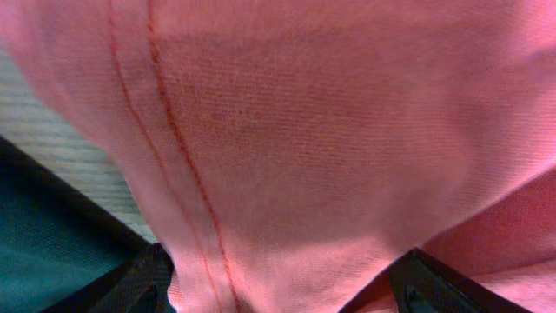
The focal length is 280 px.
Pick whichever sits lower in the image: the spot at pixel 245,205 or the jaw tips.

The jaw tips.

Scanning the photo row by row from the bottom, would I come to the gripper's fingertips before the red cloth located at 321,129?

Yes.

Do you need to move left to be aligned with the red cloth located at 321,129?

No.

